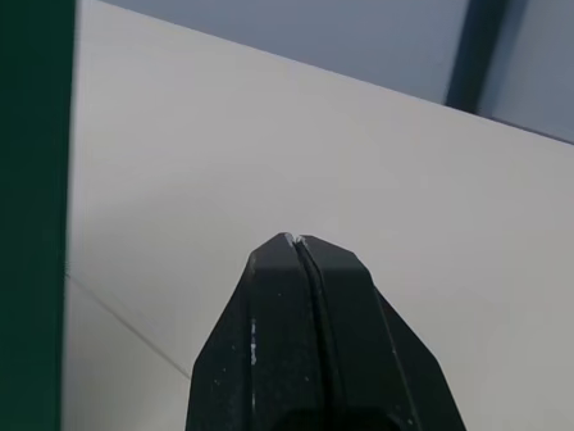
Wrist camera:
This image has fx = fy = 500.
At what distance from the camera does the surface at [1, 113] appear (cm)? Roughly 10.3 cm
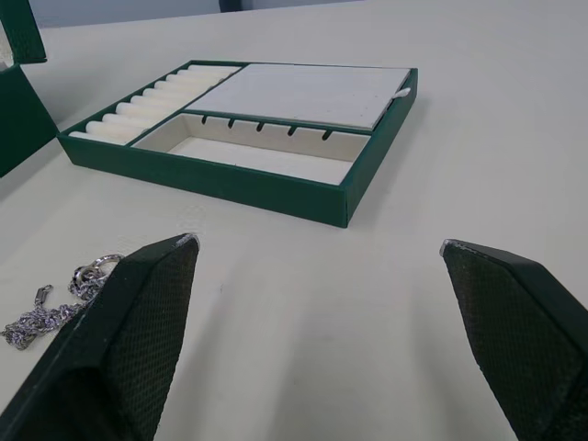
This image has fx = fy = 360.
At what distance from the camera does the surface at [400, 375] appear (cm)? Roughly 11.8 cm
